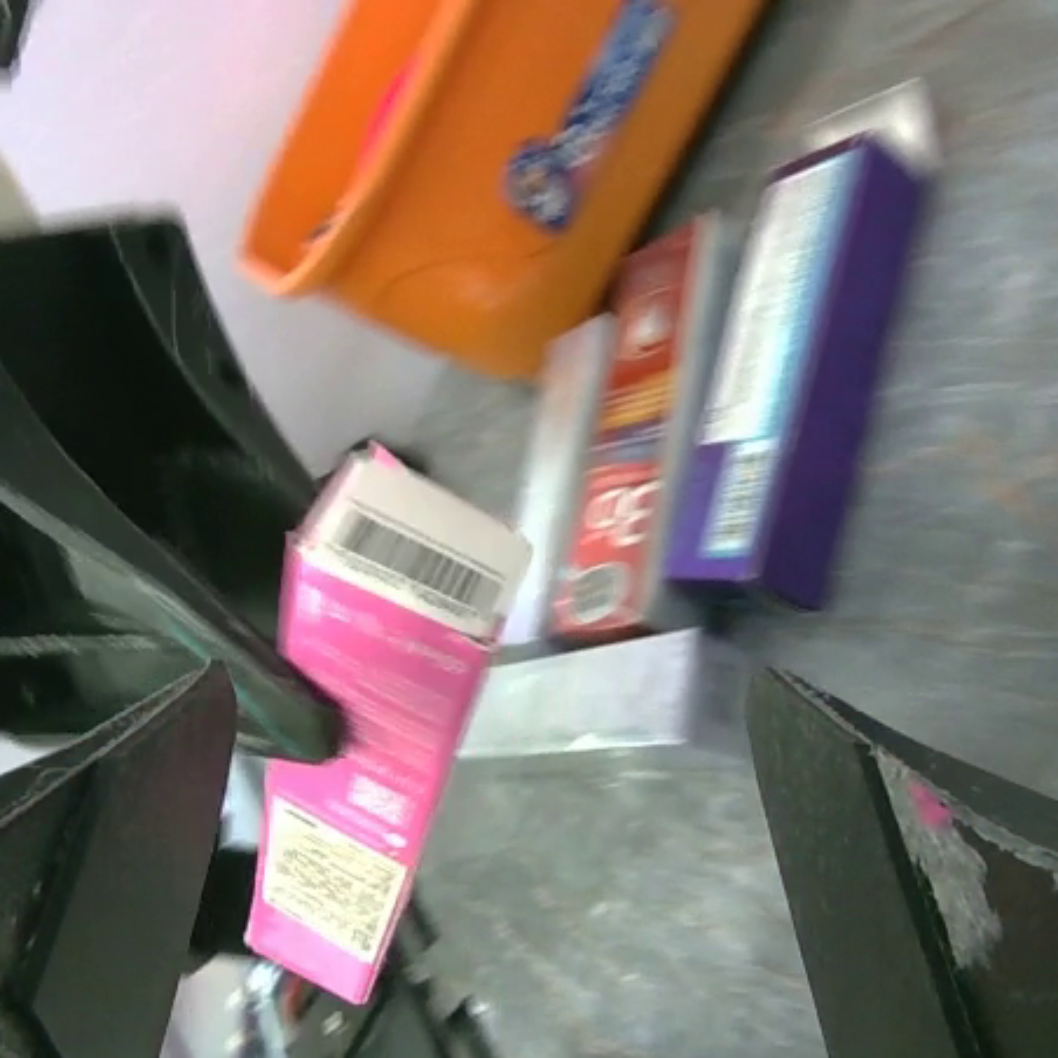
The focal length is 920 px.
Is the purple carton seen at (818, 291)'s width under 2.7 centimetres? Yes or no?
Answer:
no
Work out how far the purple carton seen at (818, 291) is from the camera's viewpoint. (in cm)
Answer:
The distance from the camera to the purple carton seen at (818, 291) is 33.9 centimetres.
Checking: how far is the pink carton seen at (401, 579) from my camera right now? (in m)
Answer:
Along the camera's viewing axis, the pink carton seen at (401, 579) is 0.154 metres out.
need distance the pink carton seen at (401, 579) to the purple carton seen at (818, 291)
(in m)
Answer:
As the crow flies, the pink carton seen at (401, 579) to the purple carton seen at (818, 291) is 0.251 metres.
